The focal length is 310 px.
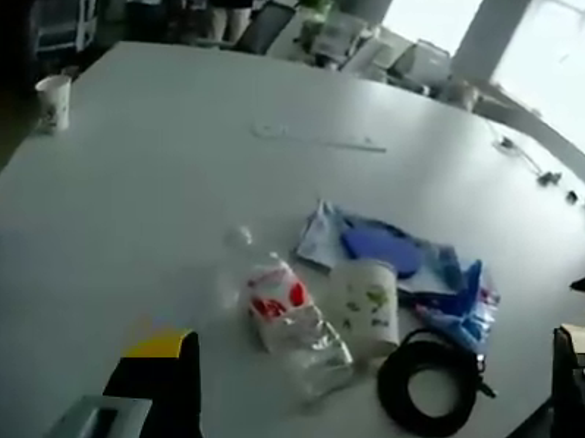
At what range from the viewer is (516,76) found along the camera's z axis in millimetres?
2010

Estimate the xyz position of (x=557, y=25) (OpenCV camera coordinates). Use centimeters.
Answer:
(213.0, -167.4, 151.5)

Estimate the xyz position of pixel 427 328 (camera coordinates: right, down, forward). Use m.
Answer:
(0.138, 0.120, 0.296)

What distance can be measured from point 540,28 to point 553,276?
269.3cm

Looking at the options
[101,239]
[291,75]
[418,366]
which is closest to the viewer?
[418,366]

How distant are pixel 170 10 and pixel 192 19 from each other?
25.7 centimetres

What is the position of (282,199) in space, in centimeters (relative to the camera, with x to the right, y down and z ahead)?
(-1.4, -2.6, 43.6)

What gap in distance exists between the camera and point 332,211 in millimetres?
417

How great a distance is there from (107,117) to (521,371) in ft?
2.480

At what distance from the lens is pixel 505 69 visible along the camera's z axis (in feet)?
6.923

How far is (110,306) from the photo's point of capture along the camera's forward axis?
0.833 feet

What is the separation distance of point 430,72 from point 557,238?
199.0 centimetres

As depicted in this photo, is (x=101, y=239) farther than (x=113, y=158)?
No

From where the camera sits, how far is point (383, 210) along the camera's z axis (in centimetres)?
47.8

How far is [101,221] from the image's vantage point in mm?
322

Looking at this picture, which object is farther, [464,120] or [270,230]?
[464,120]

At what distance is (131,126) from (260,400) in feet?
1.539

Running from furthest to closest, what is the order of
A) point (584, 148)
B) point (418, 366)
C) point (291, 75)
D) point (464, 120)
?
point (584, 148), point (464, 120), point (291, 75), point (418, 366)

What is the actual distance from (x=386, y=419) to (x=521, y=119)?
2.734 metres

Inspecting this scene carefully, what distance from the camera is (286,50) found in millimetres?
2927

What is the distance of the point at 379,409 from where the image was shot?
0.237 m

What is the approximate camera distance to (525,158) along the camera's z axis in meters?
1.053

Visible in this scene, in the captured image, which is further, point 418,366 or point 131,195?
point 131,195
